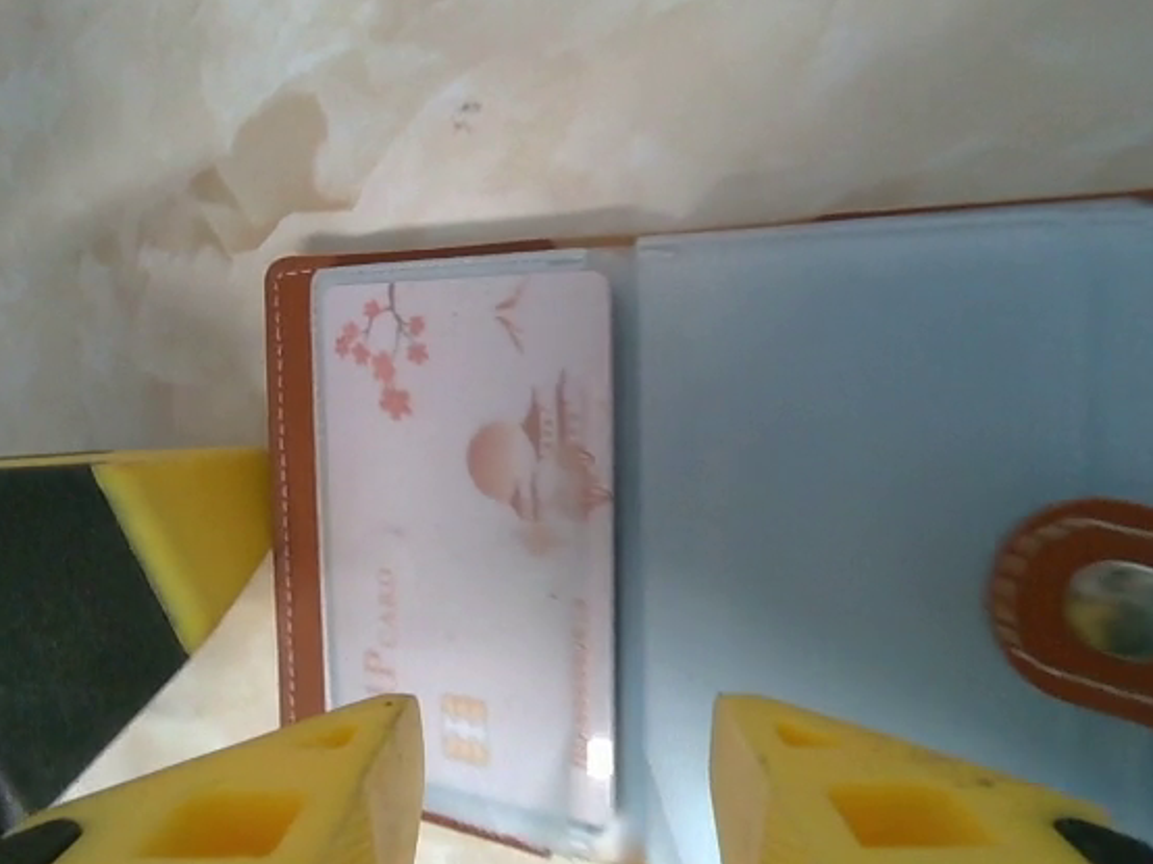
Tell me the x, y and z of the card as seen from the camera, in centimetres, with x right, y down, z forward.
(-1.5, 1.9, 13.2)
